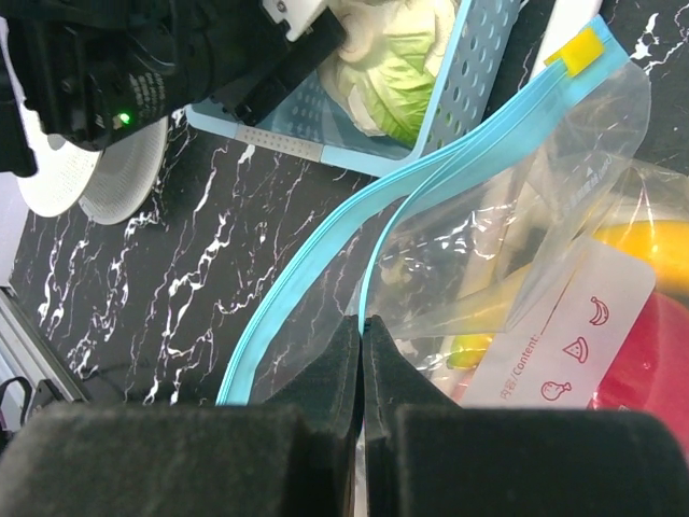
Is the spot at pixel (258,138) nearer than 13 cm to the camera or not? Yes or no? no
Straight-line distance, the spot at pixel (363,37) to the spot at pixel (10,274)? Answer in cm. 70.0 cm
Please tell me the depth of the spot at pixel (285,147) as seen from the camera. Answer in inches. 11.7 in
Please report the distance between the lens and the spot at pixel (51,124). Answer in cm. 21.2 cm
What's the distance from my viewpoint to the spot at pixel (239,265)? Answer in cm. 43.5 cm
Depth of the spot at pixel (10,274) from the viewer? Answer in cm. 72.4 cm
